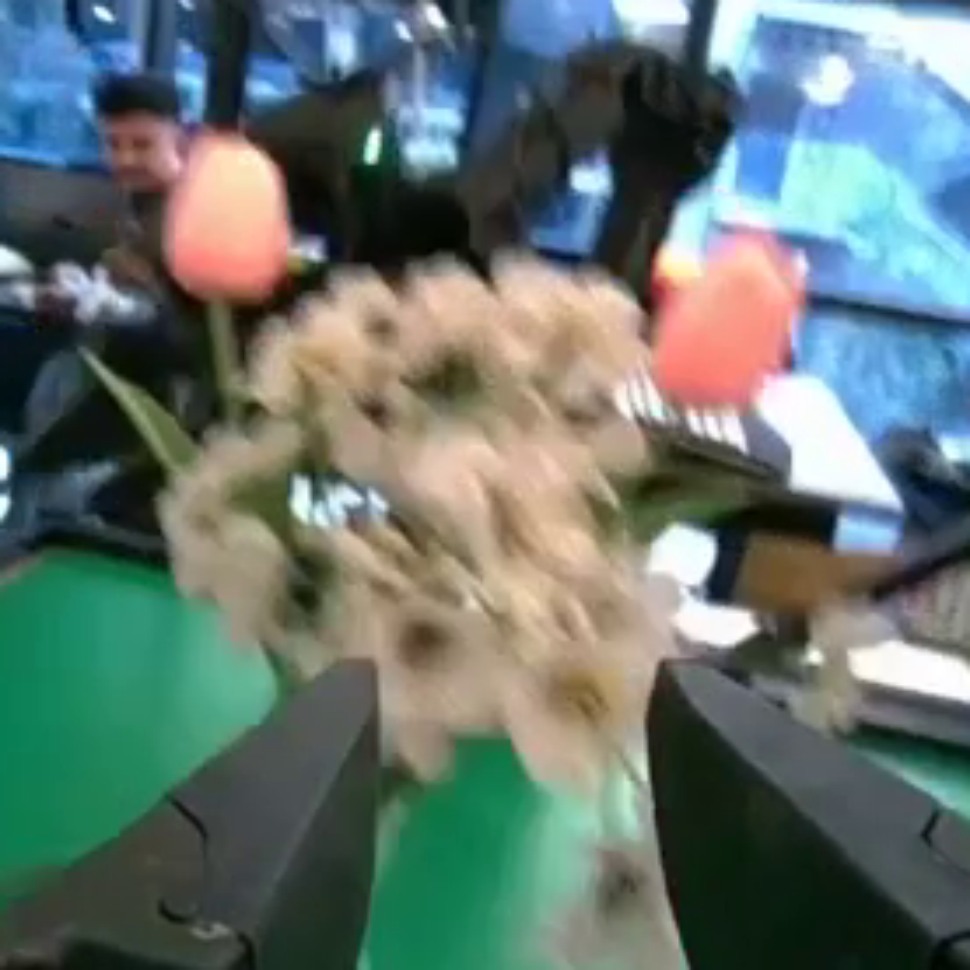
<question>What is the distance between the camera and the laptop near (61,211)? A rough figure will do.</question>
<answer>Roughly 2.4 metres</answer>
<question>Distance of the pink flower near (225,211) relative to the laptop near (61,211)? A rough figure will do.</question>
<answer>Roughly 2.3 metres</answer>
<question>How about the pink flower near (225,211), does it exceed 0.021 metres across?</question>
<answer>Yes</answer>
